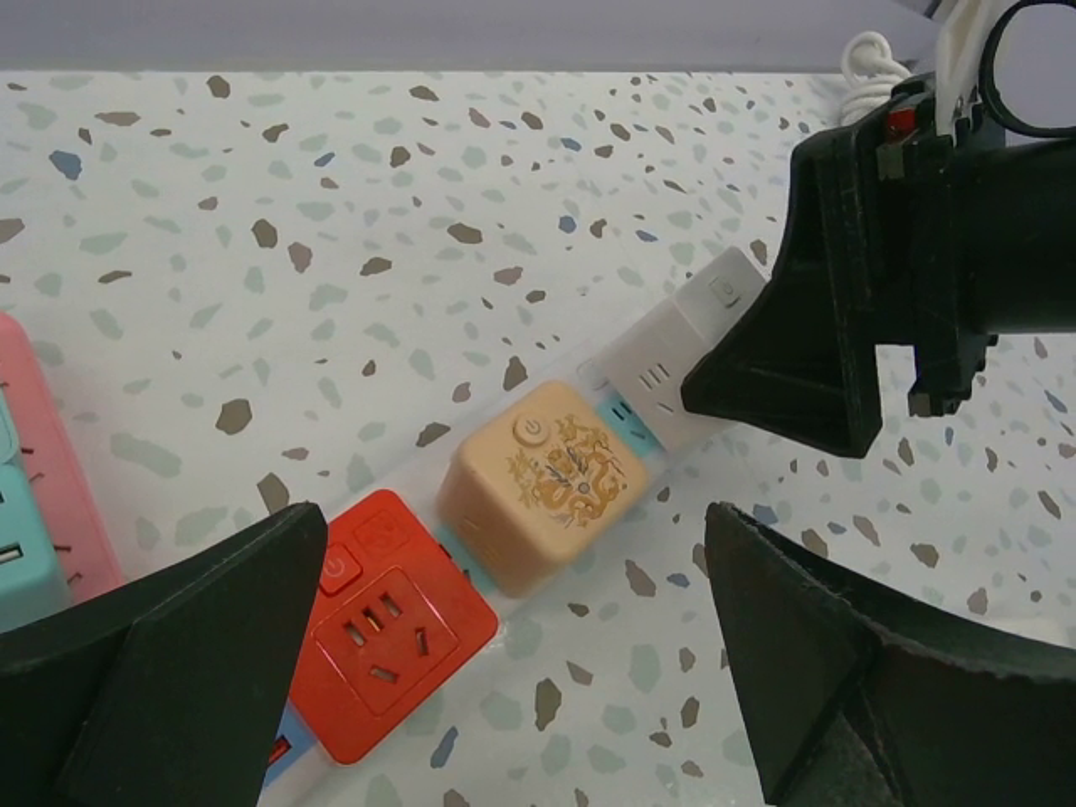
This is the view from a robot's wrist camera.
1. To pick up the beige cube, how wide is it across, in meters? Tell me briefly.
The real width of the beige cube is roughly 0.072 meters.
2. How far off is the red cube socket from whoever took this picture, in meters? Tell me briefly.
The distance between the lens and the red cube socket is 0.192 meters.
3. Estimate how far from the lens the pink block is. I need it in meters. Tell me briefly.
The estimated depth of the pink block from the camera is 0.239 meters.
